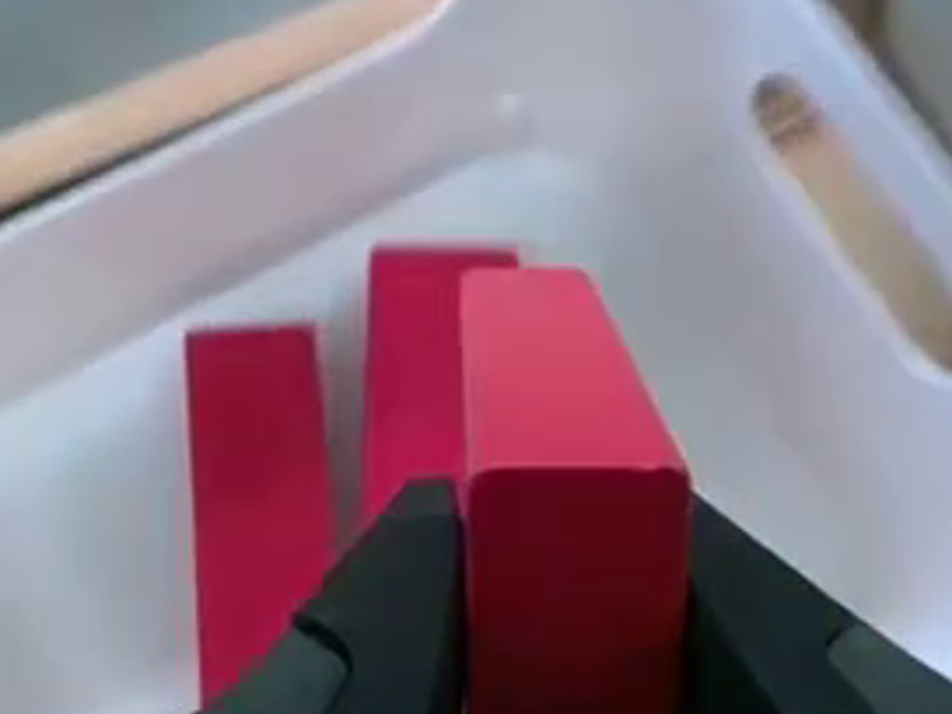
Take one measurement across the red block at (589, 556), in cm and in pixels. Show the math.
Real span ≈ 1.5 cm
Edge pixels: (467, 556), (684, 556)
Span in pixels = 684 - 467 = 217 px
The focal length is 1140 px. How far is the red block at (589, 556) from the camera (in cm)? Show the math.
Depth = focal length · real span / span in pixels = 1140 · 1.5 / 217 = 7.9 cm
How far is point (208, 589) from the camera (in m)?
0.20
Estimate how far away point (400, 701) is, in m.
0.06
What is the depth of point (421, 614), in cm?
7.6
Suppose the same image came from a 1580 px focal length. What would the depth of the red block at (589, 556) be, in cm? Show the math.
Depth = focal length · real span / span in pixels = 1580 · 1.5 / 217 = 10.9 cm
